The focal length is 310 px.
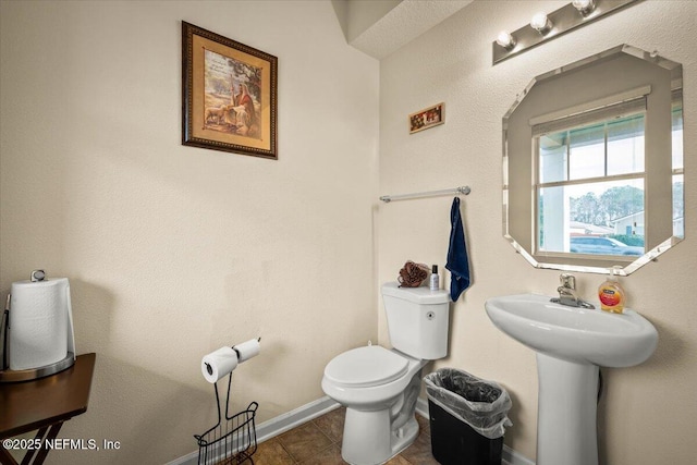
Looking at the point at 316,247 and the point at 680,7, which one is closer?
the point at 680,7

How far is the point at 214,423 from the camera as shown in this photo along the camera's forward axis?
1.62 meters

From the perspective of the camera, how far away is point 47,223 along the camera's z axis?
1.23m

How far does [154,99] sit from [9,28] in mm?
482

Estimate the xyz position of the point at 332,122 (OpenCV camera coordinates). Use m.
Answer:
(-0.10, -0.72, 2.07)

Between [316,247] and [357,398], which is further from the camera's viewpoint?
[316,247]

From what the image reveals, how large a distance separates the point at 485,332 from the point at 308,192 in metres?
1.29

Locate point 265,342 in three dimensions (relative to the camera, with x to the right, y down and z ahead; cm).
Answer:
(-48, 63, 179)

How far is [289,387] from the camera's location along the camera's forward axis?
74.4 inches

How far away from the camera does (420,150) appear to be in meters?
2.03

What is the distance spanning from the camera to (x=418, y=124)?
2027 mm

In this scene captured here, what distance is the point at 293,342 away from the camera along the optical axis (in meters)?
1.90

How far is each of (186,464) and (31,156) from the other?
1.52 m

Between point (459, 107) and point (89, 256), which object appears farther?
point (459, 107)

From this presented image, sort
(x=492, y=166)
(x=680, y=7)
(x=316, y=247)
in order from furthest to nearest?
(x=316, y=247)
(x=492, y=166)
(x=680, y=7)

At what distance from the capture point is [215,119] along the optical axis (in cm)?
160

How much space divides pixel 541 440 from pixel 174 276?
1.76 meters

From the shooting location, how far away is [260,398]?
1.77 m

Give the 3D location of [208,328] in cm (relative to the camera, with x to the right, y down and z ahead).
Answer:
(-71, 49, 161)

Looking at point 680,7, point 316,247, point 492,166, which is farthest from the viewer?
point 316,247

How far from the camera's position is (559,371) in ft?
4.03

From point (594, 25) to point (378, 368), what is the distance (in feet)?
6.04

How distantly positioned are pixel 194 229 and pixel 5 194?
651mm
